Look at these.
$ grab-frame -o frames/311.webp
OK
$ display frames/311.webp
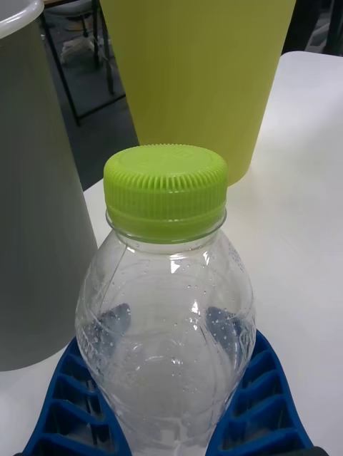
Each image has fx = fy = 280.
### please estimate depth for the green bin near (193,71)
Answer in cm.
25.2 cm

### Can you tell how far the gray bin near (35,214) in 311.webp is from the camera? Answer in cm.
15.7 cm

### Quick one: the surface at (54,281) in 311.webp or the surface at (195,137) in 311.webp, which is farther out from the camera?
The surface at (195,137) in 311.webp

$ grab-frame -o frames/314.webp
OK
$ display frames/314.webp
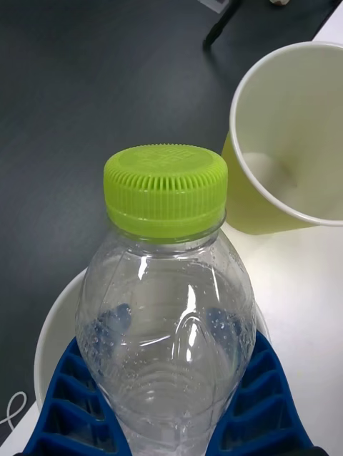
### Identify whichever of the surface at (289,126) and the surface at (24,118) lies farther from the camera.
The surface at (24,118)

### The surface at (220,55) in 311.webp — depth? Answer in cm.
24.2 cm

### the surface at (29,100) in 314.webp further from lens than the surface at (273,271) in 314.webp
Yes

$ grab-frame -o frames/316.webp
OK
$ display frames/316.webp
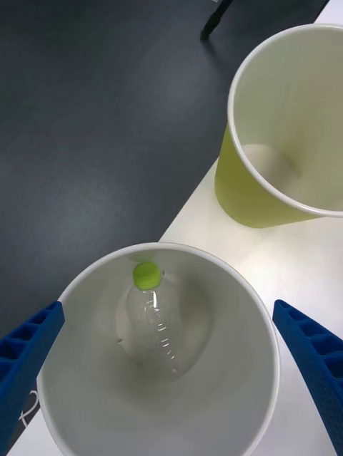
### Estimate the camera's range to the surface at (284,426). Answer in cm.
44.4 cm

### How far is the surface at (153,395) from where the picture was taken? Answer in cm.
37.0 cm

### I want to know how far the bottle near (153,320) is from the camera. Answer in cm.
45.8 cm

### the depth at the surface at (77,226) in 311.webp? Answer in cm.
20.7 cm

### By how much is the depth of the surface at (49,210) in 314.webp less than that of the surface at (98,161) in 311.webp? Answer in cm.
50.1 cm

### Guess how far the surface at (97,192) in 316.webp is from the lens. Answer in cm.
122.4 cm

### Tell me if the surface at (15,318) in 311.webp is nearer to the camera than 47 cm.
Yes

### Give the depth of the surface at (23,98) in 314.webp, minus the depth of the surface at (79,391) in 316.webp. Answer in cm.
103.5 cm

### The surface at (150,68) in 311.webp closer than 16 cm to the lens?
No

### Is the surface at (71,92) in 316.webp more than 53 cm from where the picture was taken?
Yes

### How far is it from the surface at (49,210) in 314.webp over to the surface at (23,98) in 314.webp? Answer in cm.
57.2 cm

